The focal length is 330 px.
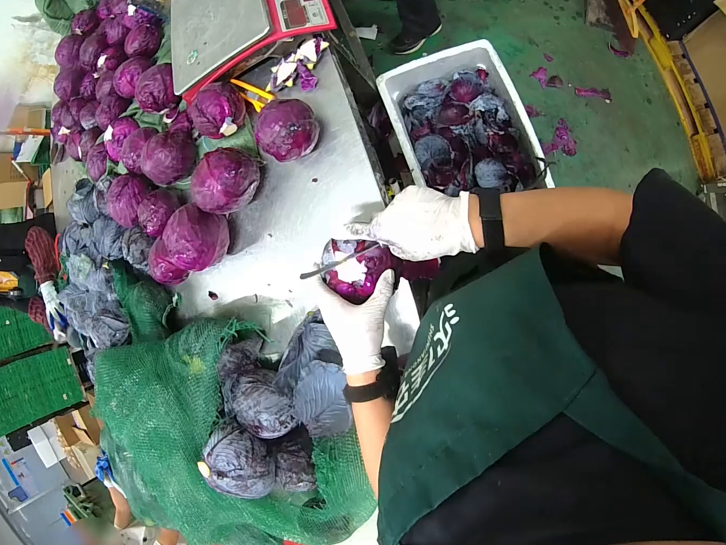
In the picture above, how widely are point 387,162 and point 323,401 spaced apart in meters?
0.81

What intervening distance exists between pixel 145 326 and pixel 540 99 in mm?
1508

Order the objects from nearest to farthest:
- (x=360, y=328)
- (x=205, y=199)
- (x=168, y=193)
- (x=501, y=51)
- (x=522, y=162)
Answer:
(x=360, y=328)
(x=205, y=199)
(x=168, y=193)
(x=522, y=162)
(x=501, y=51)

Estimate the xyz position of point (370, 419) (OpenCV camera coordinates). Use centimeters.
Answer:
(0.9, 17.7, 37.2)

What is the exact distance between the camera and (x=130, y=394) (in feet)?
1.63

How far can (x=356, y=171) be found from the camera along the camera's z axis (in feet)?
1.64

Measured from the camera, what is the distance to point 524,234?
11.34 inches

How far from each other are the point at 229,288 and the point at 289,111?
0.36 meters

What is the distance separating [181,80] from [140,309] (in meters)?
0.48

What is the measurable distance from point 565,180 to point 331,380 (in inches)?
45.18

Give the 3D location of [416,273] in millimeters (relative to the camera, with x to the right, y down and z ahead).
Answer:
(84, 2, 519)

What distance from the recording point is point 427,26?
3.460 feet

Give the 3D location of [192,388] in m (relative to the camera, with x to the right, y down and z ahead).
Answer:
(-0.306, 0.211, 0.515)

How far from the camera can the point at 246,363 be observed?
1.799 feet

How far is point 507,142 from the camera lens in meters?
0.94

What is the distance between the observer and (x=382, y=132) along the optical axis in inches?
40.88

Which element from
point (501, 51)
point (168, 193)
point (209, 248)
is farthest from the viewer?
point (501, 51)

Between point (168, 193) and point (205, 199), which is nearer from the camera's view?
point (205, 199)

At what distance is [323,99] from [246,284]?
36.5 cm

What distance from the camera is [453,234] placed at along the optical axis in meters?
0.32

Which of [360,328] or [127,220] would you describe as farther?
[127,220]

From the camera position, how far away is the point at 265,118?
0.43m
